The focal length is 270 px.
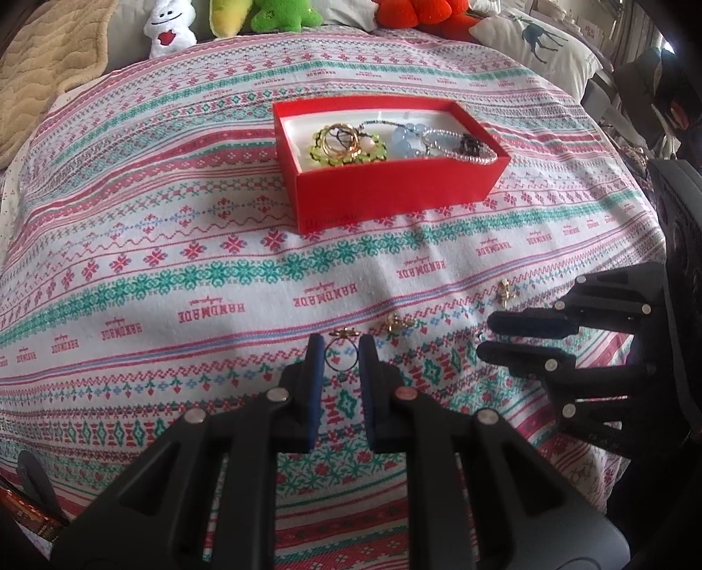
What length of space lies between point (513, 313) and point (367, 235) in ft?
0.371

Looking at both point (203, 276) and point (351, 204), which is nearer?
point (203, 276)

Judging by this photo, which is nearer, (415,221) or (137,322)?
(137,322)

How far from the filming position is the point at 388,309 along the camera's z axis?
166 mm

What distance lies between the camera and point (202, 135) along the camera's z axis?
210 millimetres

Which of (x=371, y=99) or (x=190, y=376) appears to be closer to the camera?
(x=190, y=376)

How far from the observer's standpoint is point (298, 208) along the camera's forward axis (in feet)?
0.544

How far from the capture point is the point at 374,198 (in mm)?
180

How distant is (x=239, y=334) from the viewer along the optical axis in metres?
0.141

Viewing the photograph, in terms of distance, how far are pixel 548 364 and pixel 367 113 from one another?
0.745ft

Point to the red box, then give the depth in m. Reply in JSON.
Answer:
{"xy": [386, 193], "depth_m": 0.179}

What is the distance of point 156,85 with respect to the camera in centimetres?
25.8

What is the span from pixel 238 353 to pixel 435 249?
0.152m

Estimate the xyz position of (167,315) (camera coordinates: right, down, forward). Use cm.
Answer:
(-10.2, 2.4, 13.6)

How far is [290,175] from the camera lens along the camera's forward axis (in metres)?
0.164

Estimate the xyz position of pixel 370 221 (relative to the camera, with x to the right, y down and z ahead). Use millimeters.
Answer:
(24, -42, 202)

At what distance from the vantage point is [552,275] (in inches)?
7.59

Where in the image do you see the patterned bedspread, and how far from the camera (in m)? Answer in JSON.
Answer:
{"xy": [176, 246], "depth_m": 0.163}

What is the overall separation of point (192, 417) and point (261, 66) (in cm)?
42.1
